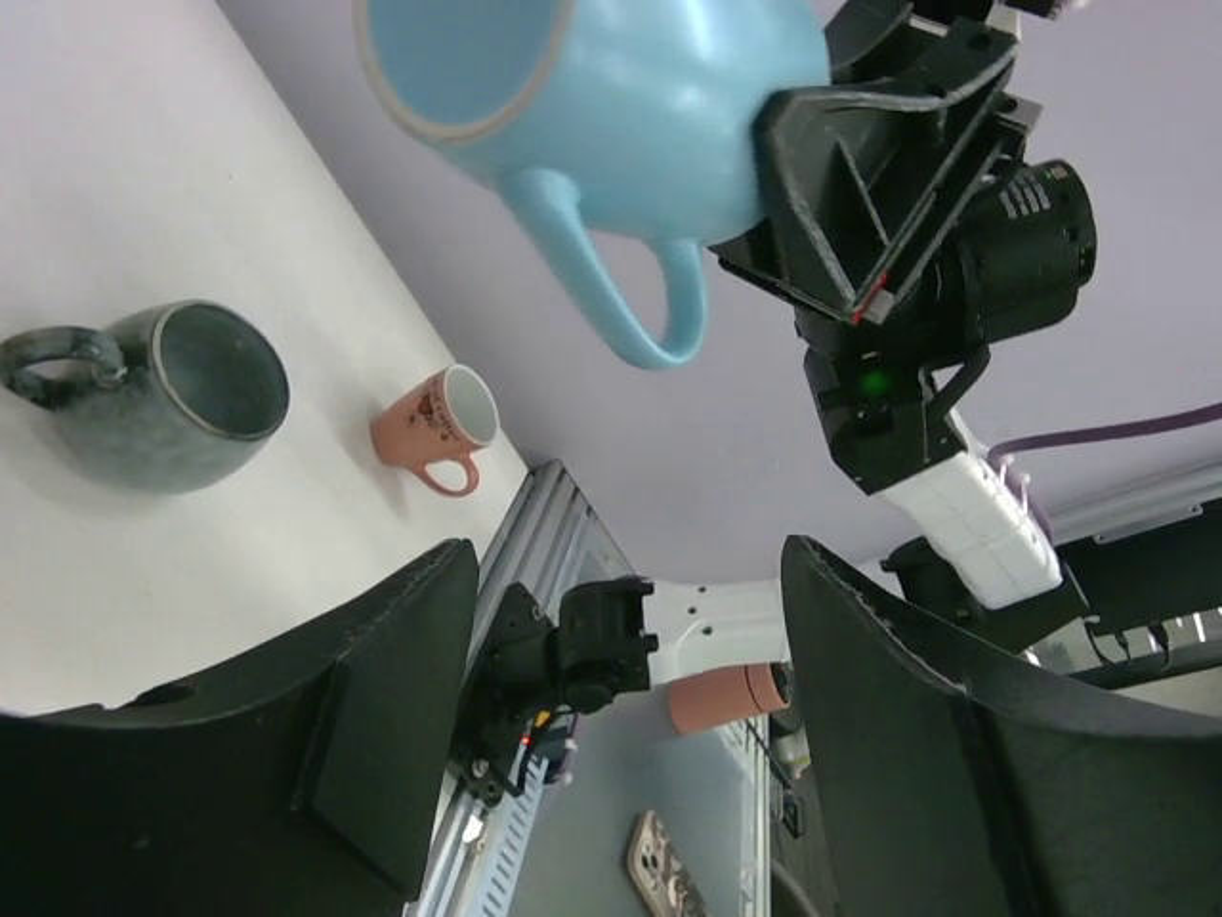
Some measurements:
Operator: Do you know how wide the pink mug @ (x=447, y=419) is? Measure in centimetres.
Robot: 7.6
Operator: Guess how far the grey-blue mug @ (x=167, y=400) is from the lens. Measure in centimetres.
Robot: 35.4
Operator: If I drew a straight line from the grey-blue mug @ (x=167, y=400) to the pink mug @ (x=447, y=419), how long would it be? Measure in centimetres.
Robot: 22.6
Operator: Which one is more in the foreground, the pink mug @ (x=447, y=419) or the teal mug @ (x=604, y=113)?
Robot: teal mug
